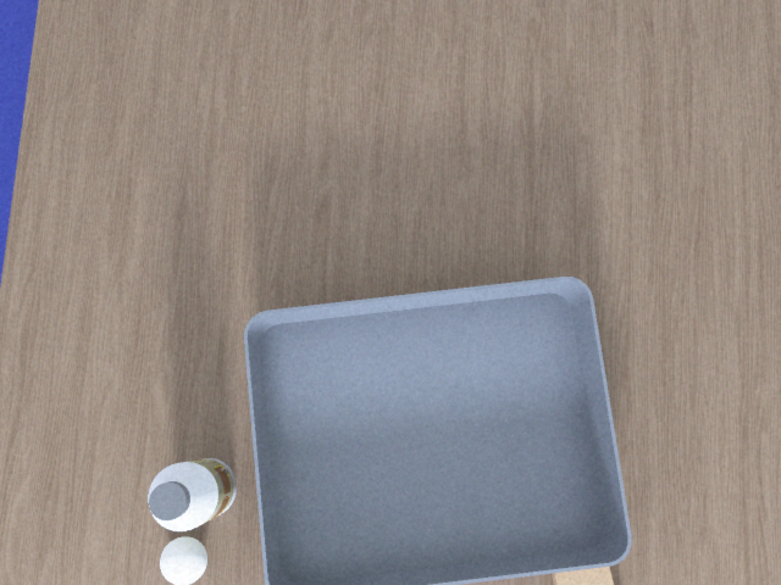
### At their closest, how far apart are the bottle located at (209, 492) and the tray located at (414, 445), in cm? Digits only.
3.2

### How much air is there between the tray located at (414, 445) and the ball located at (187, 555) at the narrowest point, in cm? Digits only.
6.2

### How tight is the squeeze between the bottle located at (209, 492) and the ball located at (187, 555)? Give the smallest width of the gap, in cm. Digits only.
1.7

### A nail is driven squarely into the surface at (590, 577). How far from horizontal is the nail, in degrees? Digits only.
90

